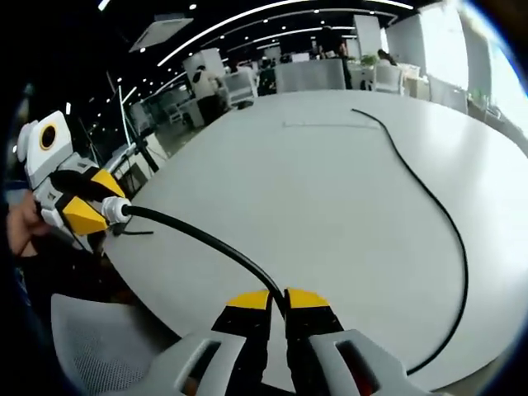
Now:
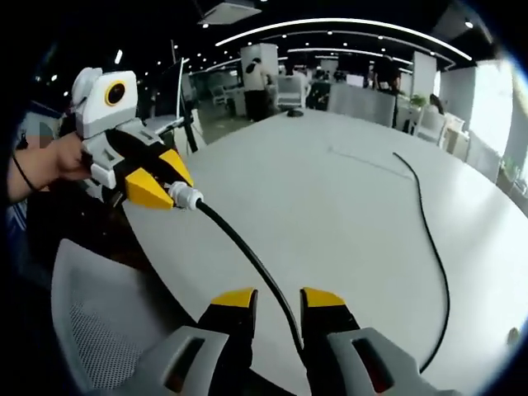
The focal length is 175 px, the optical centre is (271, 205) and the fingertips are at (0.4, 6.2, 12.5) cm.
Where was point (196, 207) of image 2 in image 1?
[128, 214]
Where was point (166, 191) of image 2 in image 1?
[98, 211]
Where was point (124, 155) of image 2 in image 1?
[63, 190]
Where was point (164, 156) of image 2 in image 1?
[95, 177]
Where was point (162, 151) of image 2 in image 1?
[94, 174]
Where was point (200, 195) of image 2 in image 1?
[125, 202]
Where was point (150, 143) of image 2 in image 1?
[84, 170]
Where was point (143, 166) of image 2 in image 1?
[77, 194]
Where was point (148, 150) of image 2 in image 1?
[83, 177]
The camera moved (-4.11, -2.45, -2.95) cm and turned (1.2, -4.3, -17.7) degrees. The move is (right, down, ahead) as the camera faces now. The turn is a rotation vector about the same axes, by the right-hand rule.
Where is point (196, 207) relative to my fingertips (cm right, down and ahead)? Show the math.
In image 1: (128, 214)
Lens distortion: too large to triangulate
Estimated depth ≈ 13.4 cm
Right of the camera ≈ -6.1 cm
Down from the camera ≈ 0.2 cm
From the fingertips = (right, down, depth) - fingertips = (-6.1, 0.2, 13.4) - (0.4, 6.2, 12.5) = (-6.5, -6.0, 0.9) cm
Between the fingers? no
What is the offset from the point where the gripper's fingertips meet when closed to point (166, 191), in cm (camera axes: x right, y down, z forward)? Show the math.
In image 1: (98, 211)
Lens distortion: too large to triangulate
Estimated depth ≈ 13.3 cm
Right of the camera ≈ -9.3 cm
Down from the camera ≈ -1.2 cm
From the fingertips = (right, down, depth) - fingertips = (-9.3, -1.2, 13.3) - (0.4, 6.2, 12.5) = (-9.7, -7.4, 0.8) cm
Between the fingers? no
